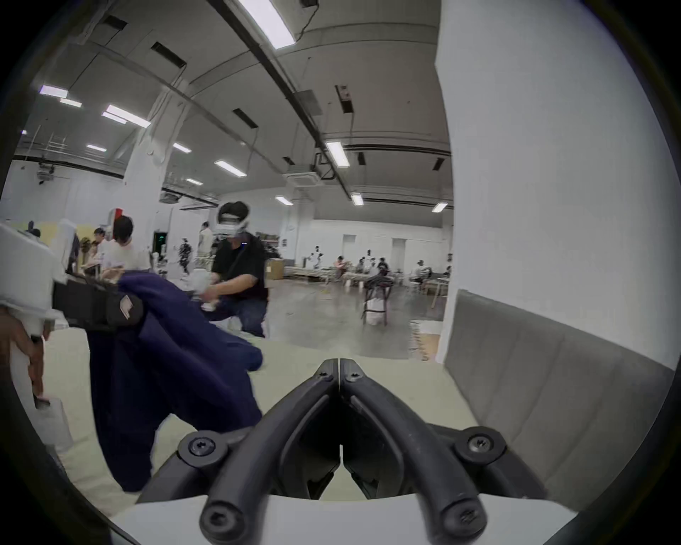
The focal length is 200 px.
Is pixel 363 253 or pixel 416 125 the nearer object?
pixel 416 125

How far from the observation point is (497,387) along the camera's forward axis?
15.77 inches

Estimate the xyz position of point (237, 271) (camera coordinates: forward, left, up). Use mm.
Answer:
(1263, 707, 12)

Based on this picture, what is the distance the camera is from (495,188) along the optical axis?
0.676 meters

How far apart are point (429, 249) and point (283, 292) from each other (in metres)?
6.766

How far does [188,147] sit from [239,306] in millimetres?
9233

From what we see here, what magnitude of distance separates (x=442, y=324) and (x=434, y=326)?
0.250 m

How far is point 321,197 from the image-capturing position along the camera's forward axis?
30.760ft

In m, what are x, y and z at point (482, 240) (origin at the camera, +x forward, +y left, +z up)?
(0.828, -0.702, 0.161)

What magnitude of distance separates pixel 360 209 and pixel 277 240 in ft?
14.436

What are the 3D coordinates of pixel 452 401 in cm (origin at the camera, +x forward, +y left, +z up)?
(56.7, -40.8, -46.8)

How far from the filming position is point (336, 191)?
9279mm

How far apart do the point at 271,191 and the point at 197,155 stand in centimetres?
437.9

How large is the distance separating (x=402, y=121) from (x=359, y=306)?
18.118ft

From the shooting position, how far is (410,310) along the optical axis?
169.68 inches

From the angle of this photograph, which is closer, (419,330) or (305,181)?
(419,330)

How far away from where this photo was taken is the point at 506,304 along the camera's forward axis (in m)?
0.476

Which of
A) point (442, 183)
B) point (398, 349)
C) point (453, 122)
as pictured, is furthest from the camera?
point (442, 183)

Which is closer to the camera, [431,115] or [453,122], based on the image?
[453,122]

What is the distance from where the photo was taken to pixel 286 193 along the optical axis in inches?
381.61

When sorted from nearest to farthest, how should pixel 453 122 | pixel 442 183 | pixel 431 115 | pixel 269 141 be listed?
pixel 453 122, pixel 431 115, pixel 269 141, pixel 442 183

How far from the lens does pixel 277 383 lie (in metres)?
0.644

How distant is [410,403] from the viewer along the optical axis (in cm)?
57.8
